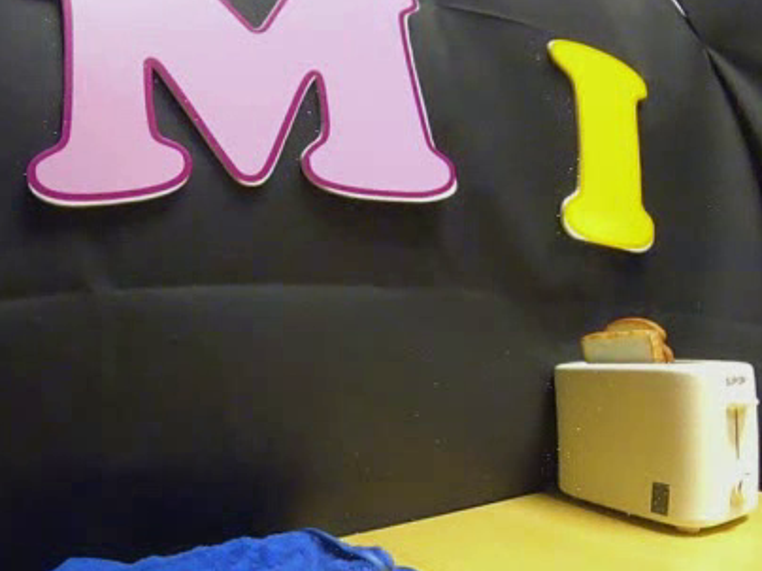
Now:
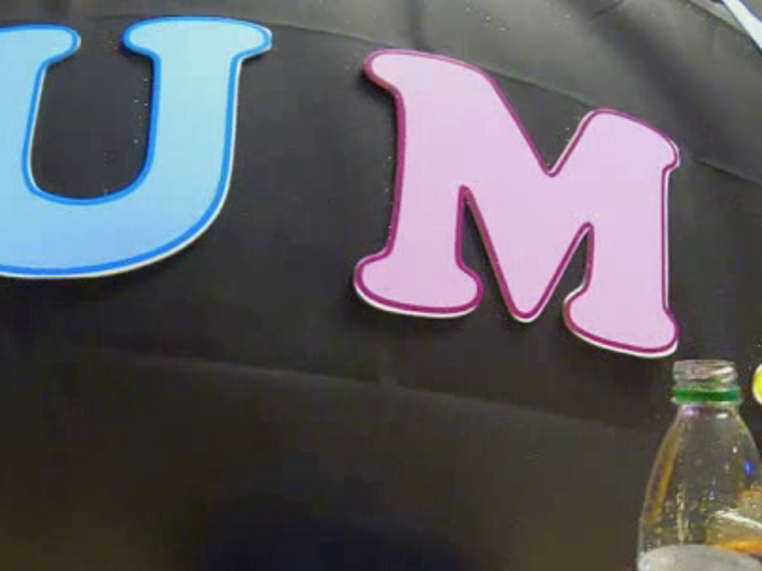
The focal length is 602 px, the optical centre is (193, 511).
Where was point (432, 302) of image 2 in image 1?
[130, 185]
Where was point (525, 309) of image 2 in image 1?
[251, 172]
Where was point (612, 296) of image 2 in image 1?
[361, 143]
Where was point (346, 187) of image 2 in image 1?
[10, 94]
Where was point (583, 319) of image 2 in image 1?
[329, 171]
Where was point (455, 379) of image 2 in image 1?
[183, 268]
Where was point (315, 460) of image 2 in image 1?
[38, 403]
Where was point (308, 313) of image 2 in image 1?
out of view
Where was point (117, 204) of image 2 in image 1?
out of view
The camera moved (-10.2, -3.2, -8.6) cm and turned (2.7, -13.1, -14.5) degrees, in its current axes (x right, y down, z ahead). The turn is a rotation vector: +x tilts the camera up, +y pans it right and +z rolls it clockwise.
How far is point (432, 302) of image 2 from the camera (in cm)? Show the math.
In image 1: (130, 185)
Lens distortion: too large to triangulate
Estimated depth: about 46.4 cm
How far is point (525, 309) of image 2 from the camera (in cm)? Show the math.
In image 1: (251, 172)
Lens distortion: too large to triangulate
Estimated depth: about 45.7 cm
